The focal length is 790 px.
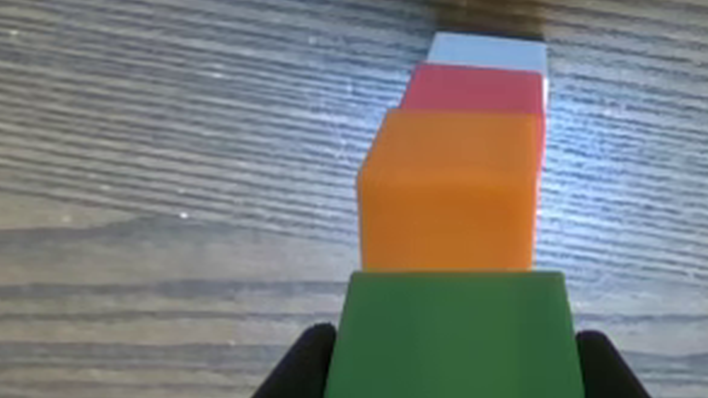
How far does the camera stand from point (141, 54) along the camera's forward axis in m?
0.199

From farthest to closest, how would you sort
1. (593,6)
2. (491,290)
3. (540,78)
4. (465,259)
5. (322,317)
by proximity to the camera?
1. (322,317)
2. (593,6)
3. (540,78)
4. (465,259)
5. (491,290)

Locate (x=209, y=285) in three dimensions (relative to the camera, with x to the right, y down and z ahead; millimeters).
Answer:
(-39, 23, 228)

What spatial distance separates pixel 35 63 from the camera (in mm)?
206

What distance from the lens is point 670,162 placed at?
0.185 meters

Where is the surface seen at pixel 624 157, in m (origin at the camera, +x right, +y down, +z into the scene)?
(0.066, -0.010, 0.187)

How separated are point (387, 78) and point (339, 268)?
5.6cm

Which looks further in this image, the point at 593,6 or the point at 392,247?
the point at 593,6

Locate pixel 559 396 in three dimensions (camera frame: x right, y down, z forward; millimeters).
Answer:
(22, 21, 82)

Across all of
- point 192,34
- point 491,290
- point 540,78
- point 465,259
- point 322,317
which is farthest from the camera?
point 322,317

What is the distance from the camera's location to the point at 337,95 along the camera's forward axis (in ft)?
0.636

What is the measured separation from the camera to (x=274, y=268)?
0.221 metres

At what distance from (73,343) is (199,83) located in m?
0.094

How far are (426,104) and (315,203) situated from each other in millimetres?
78

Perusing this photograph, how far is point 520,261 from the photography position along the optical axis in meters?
0.120

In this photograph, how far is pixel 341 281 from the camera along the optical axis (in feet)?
0.719

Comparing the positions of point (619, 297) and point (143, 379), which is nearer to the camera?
point (619, 297)

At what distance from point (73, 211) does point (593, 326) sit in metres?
0.143

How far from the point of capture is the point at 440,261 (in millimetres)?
122

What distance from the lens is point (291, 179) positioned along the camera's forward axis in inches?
8.15

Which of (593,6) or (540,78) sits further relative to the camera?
(593,6)

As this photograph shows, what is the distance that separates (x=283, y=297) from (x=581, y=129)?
9.4cm

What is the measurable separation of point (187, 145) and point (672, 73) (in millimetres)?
121
